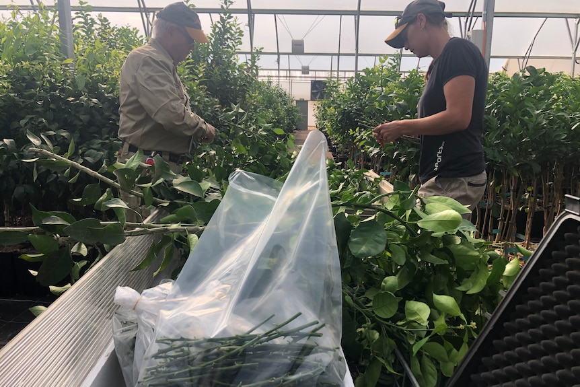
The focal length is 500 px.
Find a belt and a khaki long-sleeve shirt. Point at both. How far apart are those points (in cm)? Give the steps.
Belt: at (161, 154), depth ≈ 238.6 cm
Khaki long-sleeve shirt: at (156, 103), depth ≈ 220.4 cm
Offset across the image ≈ 21.4 cm
Depth offset = 238.6 - 220.4 = 18.2 cm
Total distance = √(offset across the image² + depth offset²) = √(21.4² + 18.2²) = 28.1 cm
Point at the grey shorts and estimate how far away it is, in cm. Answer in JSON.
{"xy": [457, 188], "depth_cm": 198.2}
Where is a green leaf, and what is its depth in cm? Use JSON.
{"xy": [441, 221], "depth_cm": 100.5}
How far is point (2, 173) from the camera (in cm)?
237.5
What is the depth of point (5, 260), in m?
2.509
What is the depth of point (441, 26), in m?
1.970
